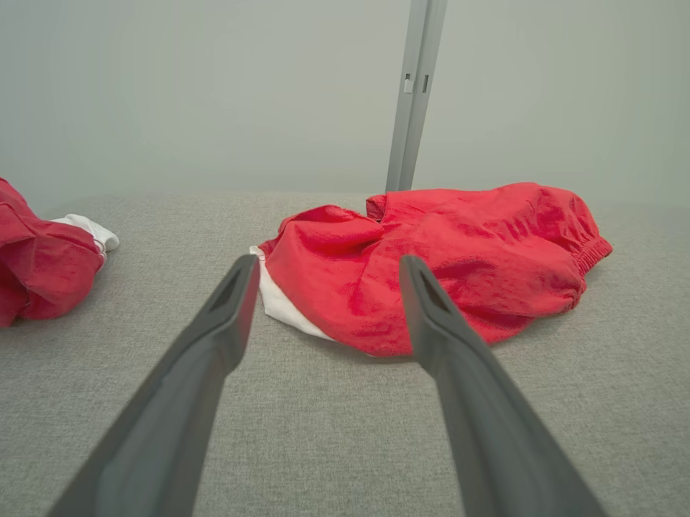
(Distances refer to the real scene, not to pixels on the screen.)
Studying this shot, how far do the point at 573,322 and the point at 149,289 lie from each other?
1.160ft

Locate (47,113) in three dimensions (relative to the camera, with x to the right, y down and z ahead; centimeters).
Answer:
(-61.9, -30.3, 65.9)

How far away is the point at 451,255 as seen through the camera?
0.26m

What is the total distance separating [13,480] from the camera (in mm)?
166

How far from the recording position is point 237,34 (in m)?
0.64

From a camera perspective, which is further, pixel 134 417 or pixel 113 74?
pixel 113 74

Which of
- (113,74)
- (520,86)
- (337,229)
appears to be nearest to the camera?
(337,229)

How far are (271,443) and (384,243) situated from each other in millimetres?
168

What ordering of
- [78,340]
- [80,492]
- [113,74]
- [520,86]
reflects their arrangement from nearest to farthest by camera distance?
1. [80,492]
2. [78,340]
3. [113,74]
4. [520,86]

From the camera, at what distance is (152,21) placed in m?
0.61

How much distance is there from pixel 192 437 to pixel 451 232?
0.842 ft

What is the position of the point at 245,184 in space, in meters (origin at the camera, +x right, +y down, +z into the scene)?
(-0.231, -0.174, 0.796)

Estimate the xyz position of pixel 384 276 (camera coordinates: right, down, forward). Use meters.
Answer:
(0.030, 0.014, 0.270)

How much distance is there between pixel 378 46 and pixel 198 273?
610 millimetres

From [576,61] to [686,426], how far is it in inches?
31.10

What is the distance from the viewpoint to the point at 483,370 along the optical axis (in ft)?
0.23

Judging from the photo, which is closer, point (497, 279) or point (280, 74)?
point (497, 279)

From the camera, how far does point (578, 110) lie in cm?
80.9

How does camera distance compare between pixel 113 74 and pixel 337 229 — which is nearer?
pixel 337 229

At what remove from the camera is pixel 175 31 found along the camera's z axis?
621 mm

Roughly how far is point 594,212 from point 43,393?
64.8 cm

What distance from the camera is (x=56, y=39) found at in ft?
1.95

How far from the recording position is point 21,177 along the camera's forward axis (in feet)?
2.35
